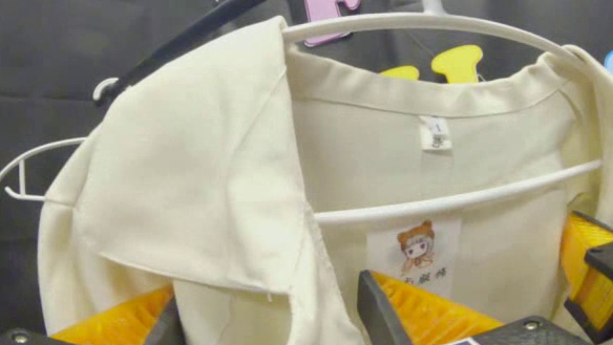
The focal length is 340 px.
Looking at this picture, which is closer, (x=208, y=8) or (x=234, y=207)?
(x=234, y=207)

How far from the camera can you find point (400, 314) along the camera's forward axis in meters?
0.119

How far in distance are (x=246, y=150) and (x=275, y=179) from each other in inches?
0.66

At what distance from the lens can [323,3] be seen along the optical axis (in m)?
1.024

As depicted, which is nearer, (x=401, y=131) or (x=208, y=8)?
(x=401, y=131)

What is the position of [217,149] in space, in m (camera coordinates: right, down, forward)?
(-0.033, -0.009, 0.121)

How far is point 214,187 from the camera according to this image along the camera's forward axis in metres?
0.119

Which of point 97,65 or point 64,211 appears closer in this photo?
point 64,211

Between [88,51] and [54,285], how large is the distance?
3.299 feet

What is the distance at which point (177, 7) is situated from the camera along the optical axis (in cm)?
112.1

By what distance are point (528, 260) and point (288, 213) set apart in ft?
0.656

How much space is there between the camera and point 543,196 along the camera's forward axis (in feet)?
0.637

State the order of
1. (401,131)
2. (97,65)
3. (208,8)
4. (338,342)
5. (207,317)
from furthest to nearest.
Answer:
(208,8)
(97,65)
(401,131)
(207,317)
(338,342)

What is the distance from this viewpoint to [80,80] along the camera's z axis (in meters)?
0.790

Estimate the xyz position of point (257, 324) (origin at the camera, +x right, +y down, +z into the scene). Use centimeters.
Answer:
(-1.9, 8.0, 13.8)

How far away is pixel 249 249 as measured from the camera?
0.106 metres

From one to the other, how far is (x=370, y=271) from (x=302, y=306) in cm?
7.5

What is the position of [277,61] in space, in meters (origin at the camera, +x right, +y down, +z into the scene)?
(-0.011, -0.051, 0.128)

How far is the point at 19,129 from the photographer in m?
0.637

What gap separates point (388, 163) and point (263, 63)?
0.087m

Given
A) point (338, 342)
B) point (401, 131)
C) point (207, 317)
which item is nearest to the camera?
point (338, 342)

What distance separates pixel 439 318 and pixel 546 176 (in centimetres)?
14.8

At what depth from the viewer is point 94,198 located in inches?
4.71
